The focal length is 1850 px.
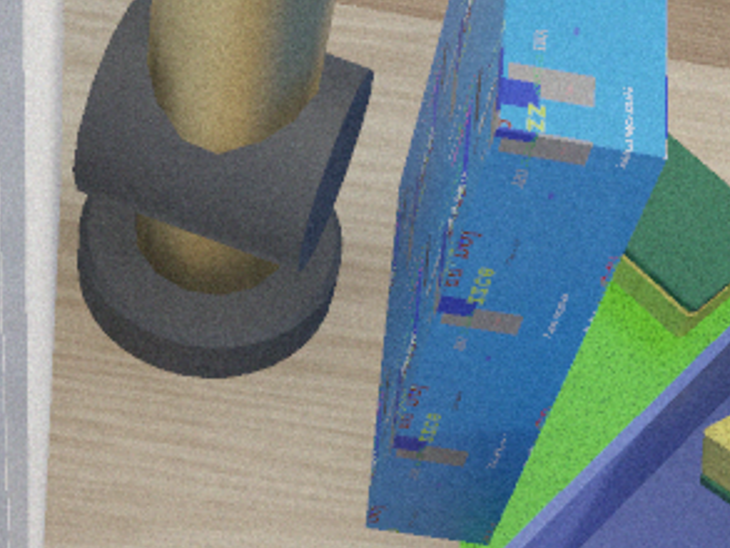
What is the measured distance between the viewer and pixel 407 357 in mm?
751

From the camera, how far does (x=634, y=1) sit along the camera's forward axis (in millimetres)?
623

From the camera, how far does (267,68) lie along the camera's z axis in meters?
0.708

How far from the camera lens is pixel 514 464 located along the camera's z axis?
75.9 cm

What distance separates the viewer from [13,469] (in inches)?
19.83

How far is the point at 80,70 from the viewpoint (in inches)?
37.02

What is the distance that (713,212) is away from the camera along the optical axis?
911 millimetres

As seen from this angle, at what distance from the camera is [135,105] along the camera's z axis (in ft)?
2.460

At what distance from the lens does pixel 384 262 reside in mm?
902
